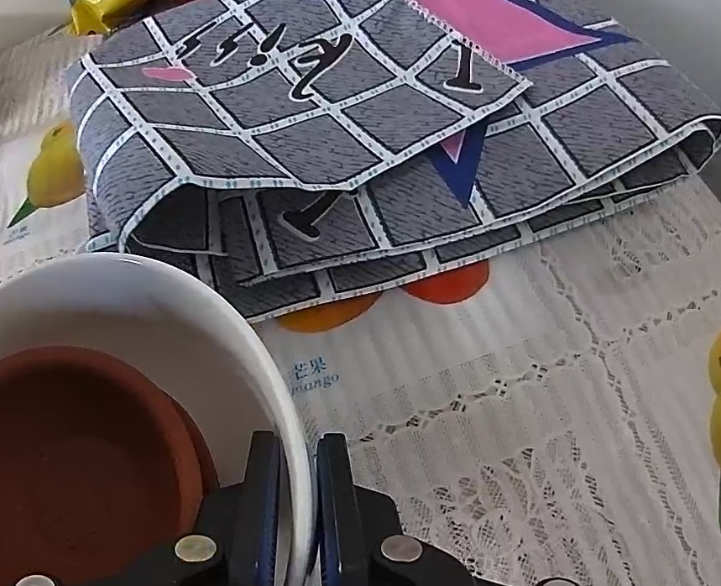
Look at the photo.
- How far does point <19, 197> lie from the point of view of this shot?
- 23.5 cm
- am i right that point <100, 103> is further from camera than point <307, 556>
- Yes
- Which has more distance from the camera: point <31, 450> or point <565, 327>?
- Point <565, 327>
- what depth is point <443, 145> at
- 19.4 cm
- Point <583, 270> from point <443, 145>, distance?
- 7.2 cm
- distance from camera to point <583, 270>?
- 18.7 cm
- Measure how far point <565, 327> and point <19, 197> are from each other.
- 27.3 cm
